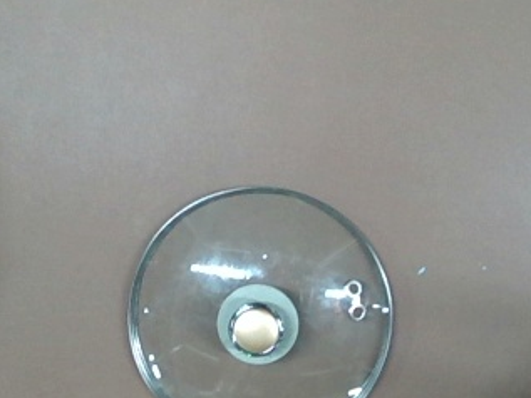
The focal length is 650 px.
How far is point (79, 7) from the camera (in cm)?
59.3
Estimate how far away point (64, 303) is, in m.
0.610
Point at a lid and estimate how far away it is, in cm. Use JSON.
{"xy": [260, 310], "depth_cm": 53.9}
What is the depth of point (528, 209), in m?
0.578
